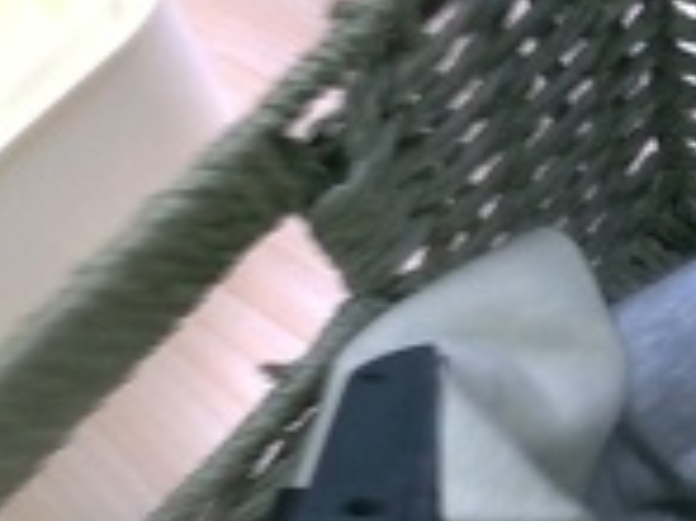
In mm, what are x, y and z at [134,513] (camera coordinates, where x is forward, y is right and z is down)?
(262, -52, 64)

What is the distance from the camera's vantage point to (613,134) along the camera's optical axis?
21.5cm

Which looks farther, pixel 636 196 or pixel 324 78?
pixel 636 196

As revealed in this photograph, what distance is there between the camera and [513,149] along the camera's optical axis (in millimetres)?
193

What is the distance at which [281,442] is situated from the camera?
0.18 meters

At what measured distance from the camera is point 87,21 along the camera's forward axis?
0.34 metres

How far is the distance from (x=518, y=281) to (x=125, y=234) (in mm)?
66

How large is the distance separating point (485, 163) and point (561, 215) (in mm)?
32

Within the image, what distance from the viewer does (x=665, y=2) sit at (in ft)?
0.66

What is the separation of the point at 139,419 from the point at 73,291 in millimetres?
140

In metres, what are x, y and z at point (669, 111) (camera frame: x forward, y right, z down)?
(0.224, 0.072, -0.033)

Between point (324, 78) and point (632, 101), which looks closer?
point (324, 78)

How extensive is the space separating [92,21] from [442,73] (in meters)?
0.20

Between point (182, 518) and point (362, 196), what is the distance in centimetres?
6.2

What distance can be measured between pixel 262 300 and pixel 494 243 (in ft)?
0.33

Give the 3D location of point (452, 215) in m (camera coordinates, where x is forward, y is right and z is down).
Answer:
(0.187, 0.019, -0.008)

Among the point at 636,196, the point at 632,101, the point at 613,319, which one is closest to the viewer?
the point at 613,319

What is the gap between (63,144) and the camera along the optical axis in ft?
0.81

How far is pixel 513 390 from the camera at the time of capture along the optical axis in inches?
6.04

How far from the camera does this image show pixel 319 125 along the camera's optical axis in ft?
0.53

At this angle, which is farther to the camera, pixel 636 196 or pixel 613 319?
pixel 636 196

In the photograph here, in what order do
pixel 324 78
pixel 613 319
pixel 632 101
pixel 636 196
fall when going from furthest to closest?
1. pixel 636 196
2. pixel 632 101
3. pixel 613 319
4. pixel 324 78

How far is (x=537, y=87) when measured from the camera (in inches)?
7.50
